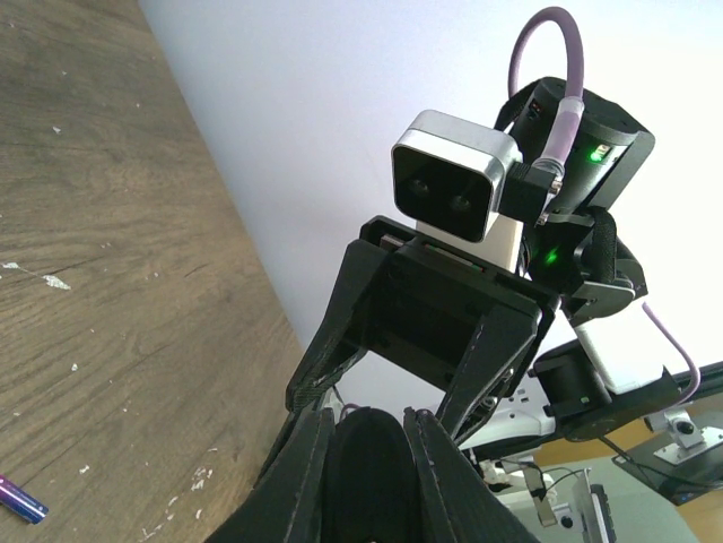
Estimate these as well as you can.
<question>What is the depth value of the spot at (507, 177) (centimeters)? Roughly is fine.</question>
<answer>Approximately 16 cm</answer>
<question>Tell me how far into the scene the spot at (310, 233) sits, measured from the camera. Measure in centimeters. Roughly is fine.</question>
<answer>Approximately 80 cm</answer>
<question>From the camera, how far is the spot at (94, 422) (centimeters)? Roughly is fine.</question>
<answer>Approximately 35 cm</answer>
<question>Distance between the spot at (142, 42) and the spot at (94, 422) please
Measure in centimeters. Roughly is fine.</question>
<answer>Approximately 57 cm</answer>
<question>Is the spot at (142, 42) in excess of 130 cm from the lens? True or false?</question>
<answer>False</answer>
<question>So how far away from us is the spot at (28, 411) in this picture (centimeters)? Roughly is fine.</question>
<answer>Approximately 30 cm</answer>
